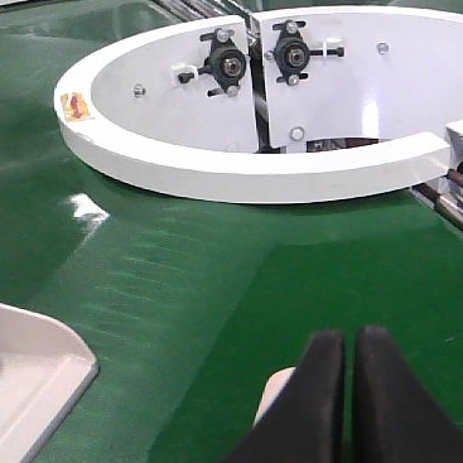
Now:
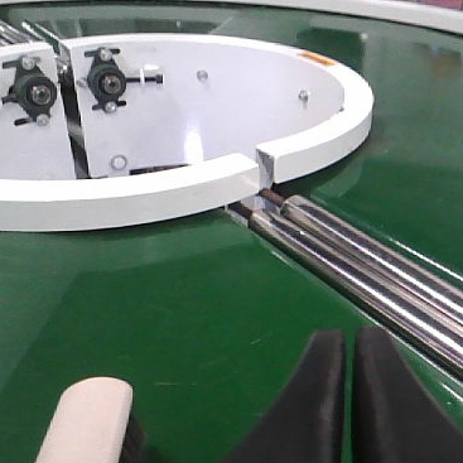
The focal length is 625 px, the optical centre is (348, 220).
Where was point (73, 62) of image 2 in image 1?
[262, 35]
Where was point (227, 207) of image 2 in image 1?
[412, 188]
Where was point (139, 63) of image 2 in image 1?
[322, 36]
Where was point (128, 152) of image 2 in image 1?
[306, 123]
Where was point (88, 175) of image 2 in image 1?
[270, 146]
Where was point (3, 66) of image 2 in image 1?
[200, 38]
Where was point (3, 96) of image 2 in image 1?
[199, 67]
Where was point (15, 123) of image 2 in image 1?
[209, 93]
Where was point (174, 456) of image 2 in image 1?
hidden
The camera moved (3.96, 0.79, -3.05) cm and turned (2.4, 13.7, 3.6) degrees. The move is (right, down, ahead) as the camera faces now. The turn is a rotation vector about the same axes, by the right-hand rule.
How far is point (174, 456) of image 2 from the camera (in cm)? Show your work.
Match in image 1: hidden, so can't triangulate
Depth by eye ~ 36.8 cm
